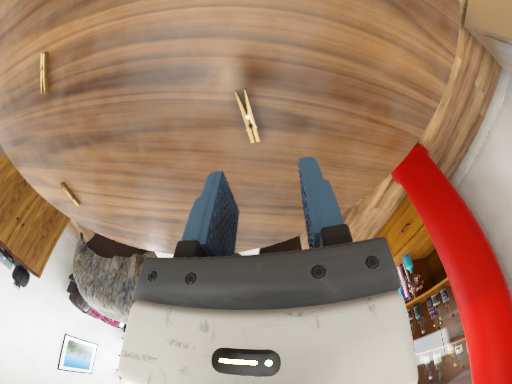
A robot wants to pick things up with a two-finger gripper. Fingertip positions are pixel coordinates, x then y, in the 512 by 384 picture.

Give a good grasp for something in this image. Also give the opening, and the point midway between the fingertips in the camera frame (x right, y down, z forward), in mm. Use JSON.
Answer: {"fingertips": [[235, 118], [262, 111]], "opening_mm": 35, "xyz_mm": [-9, -95, 242]}

